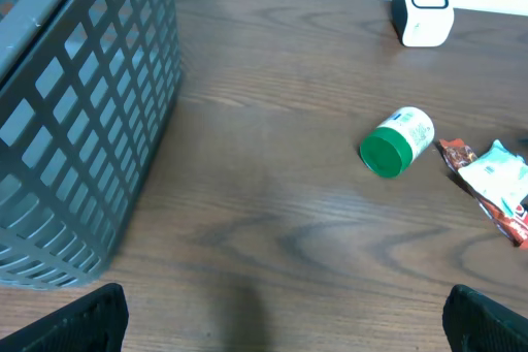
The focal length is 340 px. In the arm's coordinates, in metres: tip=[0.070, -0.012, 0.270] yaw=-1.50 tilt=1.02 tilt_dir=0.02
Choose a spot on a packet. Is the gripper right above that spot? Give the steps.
Packet: pixel (518, 225)
Going straight down, the gripper lands: below the image
Gap right in the image ~ 0.326 m
Gap up in the image ~ 0.164 m
Image right, in the arm's axes = (cos(yaw), sin(yaw)) = (cos(-1.50), sin(-1.50)) = (0.071, -0.997)
Image up, in the arm's axes = (-sin(yaw), cos(yaw)) = (0.997, 0.071)
Move = gap right * image right + gap up * image up = 0.326 * (0.071, -0.997) + 0.164 * (0.997, 0.071) = (0.187, -0.313) m
Goal = tip + move = (0.070, -0.012) + (0.187, -0.313) = (0.257, -0.325) m
Length of the move = sqrt(0.187**2 + (-0.313)**2) = 0.365 m
Lined up (within 0.02 m)? 0.365 >= 0.02, so no
